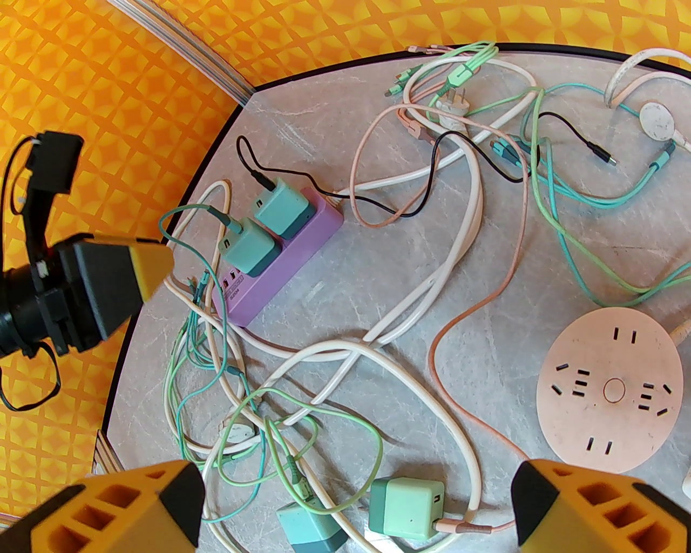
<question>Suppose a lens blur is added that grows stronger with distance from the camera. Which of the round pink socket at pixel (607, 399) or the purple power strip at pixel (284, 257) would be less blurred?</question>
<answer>The round pink socket</answer>
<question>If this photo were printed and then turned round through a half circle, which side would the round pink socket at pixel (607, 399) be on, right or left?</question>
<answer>Left</answer>
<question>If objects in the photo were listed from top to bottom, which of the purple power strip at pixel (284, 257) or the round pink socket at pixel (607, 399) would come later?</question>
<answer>The round pink socket</answer>
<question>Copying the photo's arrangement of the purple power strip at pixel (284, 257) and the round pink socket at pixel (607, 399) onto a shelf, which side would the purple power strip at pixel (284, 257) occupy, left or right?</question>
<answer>Left</answer>
